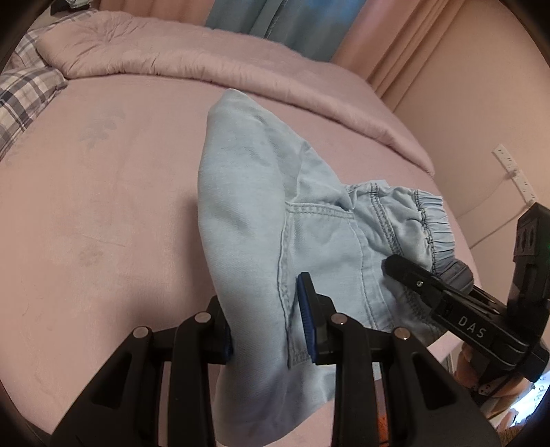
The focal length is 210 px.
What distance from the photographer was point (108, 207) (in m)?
0.18

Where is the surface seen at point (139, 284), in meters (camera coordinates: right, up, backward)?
(-0.121, -0.053, -0.156)

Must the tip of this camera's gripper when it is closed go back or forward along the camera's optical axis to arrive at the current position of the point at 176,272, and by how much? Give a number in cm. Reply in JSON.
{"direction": "forward", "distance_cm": 4.7}

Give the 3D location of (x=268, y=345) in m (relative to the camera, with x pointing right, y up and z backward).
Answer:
(-0.003, -0.051, -0.080)

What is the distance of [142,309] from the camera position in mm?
145

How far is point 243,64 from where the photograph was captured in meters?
0.40

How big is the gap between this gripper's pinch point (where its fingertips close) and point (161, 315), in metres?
0.11

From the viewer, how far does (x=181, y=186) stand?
23.4cm

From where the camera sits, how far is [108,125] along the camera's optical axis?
0.24m

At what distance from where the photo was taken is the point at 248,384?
7.2cm

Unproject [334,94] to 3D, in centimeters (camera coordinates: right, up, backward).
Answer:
(19.2, 41.7, -56.1)

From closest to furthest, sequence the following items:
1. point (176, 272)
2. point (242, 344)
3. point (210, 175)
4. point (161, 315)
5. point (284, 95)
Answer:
point (242, 344) < point (210, 175) < point (161, 315) < point (176, 272) < point (284, 95)

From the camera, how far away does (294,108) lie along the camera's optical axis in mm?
484

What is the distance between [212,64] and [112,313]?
19.56 inches

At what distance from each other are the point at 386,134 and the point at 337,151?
263 millimetres

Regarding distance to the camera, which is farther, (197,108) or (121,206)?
(197,108)

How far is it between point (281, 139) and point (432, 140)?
1.51m

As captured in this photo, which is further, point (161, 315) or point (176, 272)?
point (176, 272)

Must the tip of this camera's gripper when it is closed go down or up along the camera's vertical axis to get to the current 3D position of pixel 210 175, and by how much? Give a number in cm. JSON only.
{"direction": "up", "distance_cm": 6.2}

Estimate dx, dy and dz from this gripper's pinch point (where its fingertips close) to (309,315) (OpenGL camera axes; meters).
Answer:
(0.015, -0.002, 0.050)

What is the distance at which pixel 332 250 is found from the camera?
0.513 ft

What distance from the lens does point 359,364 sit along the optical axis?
0.05m

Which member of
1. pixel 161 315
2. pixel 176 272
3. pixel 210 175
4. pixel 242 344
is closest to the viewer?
pixel 242 344

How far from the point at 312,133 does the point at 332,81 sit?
1.637 feet

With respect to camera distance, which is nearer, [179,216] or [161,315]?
[161,315]

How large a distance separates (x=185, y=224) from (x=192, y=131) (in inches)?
7.10

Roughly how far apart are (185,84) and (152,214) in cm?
37.4
